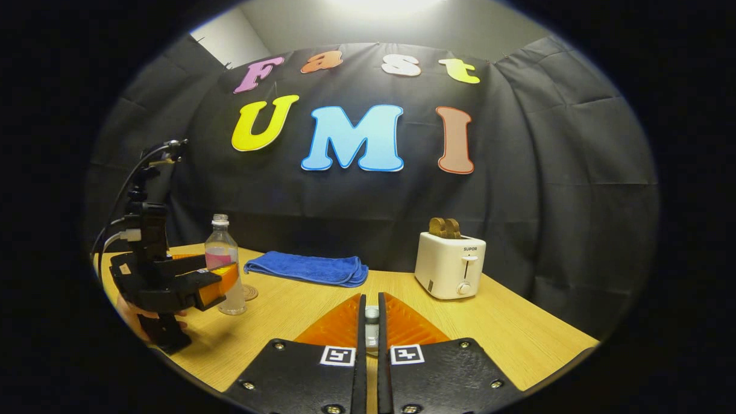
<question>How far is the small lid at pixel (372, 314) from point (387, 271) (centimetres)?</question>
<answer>53.9</answer>
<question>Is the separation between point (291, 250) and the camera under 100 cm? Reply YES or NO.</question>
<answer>YES</answer>
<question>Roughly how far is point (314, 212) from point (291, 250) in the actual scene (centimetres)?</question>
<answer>18.5</answer>
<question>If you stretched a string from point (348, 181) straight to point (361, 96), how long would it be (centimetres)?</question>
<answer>40.9</answer>
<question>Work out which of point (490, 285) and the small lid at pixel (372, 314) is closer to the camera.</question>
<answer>small lid at pixel (372, 314)</answer>
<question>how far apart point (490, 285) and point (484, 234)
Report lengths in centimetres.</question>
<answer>23.0</answer>
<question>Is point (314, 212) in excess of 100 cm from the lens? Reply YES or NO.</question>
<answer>NO</answer>
